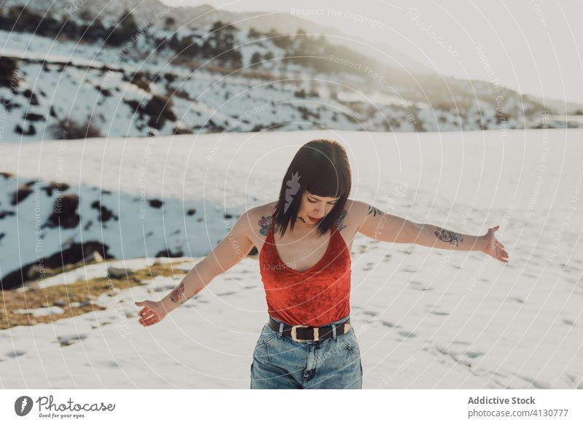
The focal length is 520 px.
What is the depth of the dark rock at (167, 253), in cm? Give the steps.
Opposite edges: (155, 254), (183, 254)
Actual size ≈ 35.9 cm
Size in the image = 183 - 155 = 28 px
Depth = focal length * actual size / size in the image = 520 * 35.9 / 28 = 666.7 cm
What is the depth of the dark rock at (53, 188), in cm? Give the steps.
Opposite edges: (45, 193), (69, 185)
Actual size ≈ 31.9 cm
Size in the image = sqrt((69 - 45)^2 + (193 - 185)^2) = 25 px
Depth = focal length * actual size / size in the image = 520 * 31.9 / 25 = 663.5 cm
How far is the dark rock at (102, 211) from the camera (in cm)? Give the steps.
Opposite edges: (94, 200), (115, 221)
Actual size ≈ 37.7 cm
Size in the image = sqrt((115 - 94)^2 + (221 - 200)^2) = 30 px
Depth = focal length * actual size / size in the image = 520 * 37.7 / 30 = 653.5 cm
